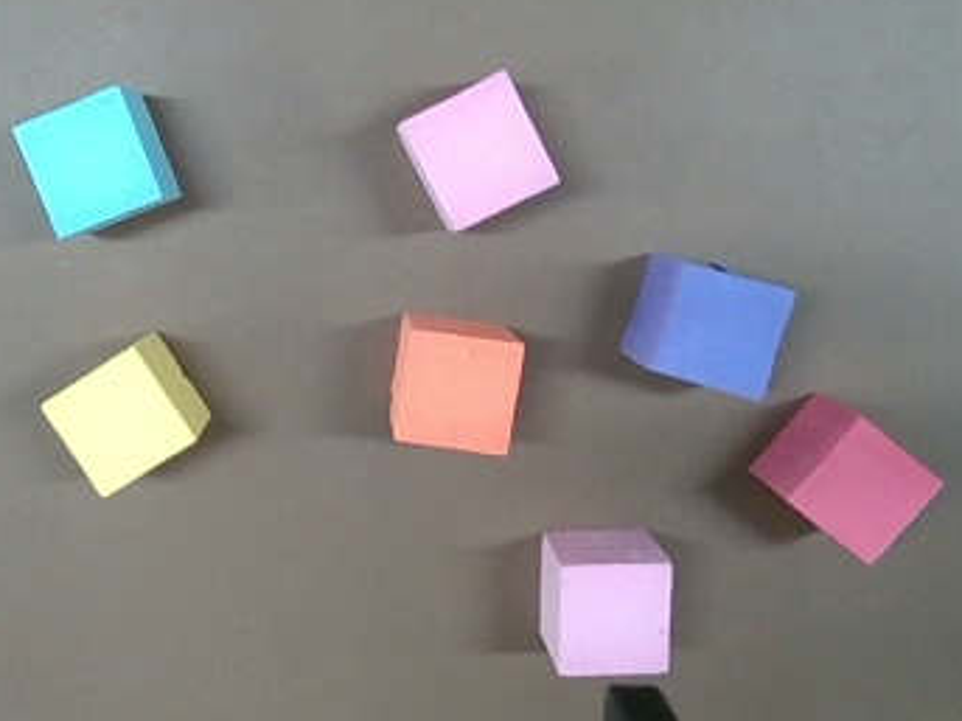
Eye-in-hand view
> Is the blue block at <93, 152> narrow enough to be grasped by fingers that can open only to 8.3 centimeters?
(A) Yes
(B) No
(A)
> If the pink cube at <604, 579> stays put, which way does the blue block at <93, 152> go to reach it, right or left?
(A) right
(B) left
(A)
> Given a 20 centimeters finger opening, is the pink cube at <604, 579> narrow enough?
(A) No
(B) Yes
(B)
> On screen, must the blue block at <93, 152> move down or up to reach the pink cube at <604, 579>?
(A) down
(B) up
(A)
